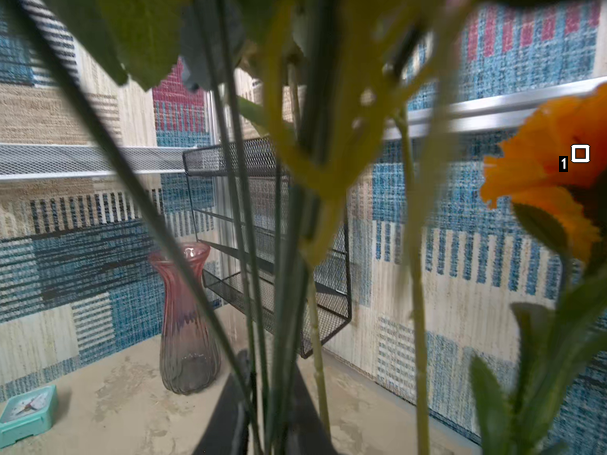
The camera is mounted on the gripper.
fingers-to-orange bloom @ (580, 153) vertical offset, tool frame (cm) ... up 6
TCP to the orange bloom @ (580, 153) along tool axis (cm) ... 3
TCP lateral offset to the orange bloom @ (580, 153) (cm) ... right 11
